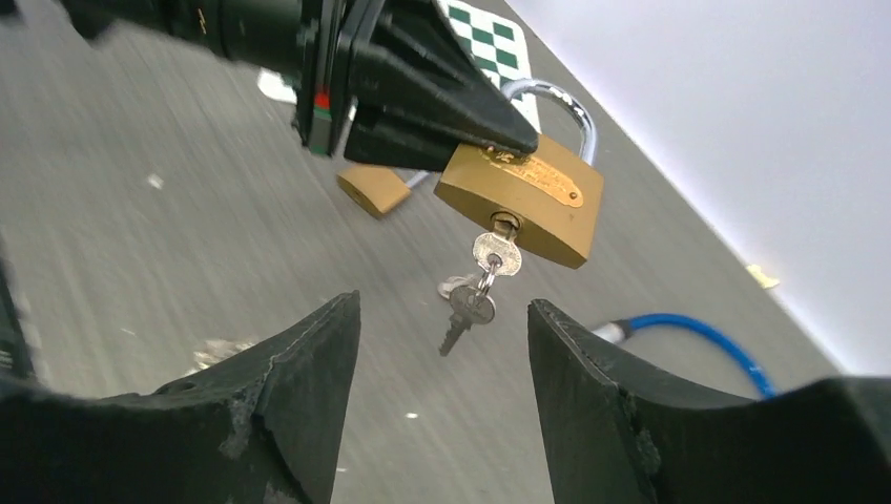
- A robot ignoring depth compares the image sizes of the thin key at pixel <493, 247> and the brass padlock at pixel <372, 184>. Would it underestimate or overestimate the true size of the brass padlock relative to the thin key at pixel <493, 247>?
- Underestimate.
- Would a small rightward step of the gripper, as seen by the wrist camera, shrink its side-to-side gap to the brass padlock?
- No.
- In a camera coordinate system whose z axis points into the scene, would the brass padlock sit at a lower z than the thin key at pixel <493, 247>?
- No.
